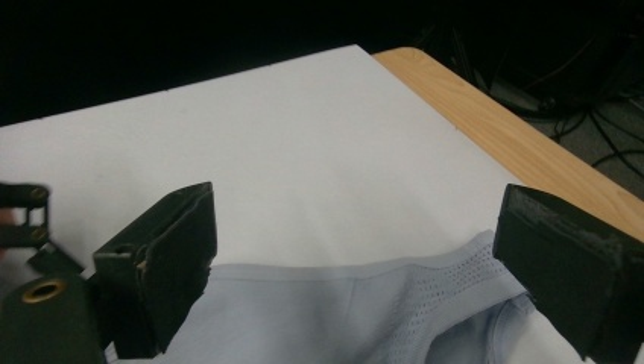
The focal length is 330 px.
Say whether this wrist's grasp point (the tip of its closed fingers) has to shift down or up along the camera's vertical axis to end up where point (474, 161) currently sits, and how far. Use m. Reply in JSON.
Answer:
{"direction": "up", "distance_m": 0.027}

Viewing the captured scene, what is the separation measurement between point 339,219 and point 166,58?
665mm

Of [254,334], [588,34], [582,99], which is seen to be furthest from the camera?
[582,99]

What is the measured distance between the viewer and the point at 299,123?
333 millimetres

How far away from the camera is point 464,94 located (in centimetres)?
40.1

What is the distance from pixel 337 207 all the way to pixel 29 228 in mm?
188

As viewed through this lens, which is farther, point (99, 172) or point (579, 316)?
point (99, 172)

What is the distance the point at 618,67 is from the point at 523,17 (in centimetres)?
37.3

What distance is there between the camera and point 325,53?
431 millimetres

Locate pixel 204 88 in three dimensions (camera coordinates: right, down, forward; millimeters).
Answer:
(-134, -108, 377)

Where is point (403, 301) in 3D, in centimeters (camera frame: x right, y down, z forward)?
(4.4, 6.3, 17.4)

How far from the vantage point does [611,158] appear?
48.49 inches

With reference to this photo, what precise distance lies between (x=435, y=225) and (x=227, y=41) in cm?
72.9

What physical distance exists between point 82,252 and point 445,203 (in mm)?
273

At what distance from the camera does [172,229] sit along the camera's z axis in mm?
69

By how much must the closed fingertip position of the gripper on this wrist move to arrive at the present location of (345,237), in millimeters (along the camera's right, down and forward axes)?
(9, 32, 129)

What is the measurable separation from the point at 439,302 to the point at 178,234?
0.15 metres

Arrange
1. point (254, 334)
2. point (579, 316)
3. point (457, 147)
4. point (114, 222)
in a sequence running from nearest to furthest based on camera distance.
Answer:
point (579, 316), point (254, 334), point (114, 222), point (457, 147)

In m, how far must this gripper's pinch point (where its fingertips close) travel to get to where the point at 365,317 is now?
0.08

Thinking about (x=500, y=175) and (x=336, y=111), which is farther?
(x=336, y=111)

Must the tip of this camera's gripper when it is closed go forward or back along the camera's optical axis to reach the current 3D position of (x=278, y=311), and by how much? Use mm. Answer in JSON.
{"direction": "forward", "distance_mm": 55}

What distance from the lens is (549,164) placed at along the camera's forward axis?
0.32m

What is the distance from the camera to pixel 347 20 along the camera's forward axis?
1017 mm

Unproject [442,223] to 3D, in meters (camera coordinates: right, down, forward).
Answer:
(0.092, 0.031, 0.249)

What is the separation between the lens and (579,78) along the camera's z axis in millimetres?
1192

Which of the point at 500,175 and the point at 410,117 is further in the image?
the point at 410,117

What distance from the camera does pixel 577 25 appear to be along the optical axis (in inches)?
43.37
